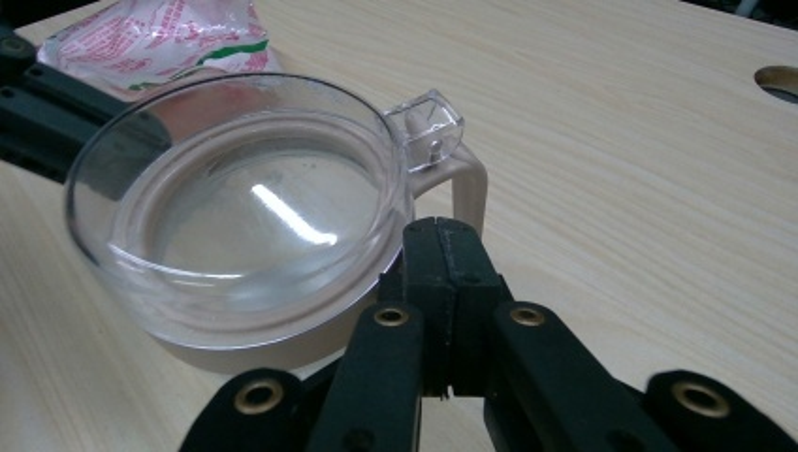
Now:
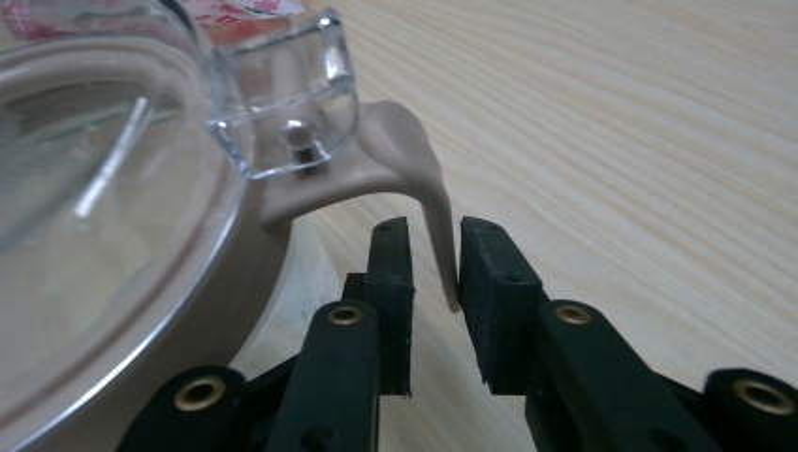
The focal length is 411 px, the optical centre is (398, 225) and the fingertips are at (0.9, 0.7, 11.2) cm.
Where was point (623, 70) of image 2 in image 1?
[529, 119]
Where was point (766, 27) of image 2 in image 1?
[620, 89]
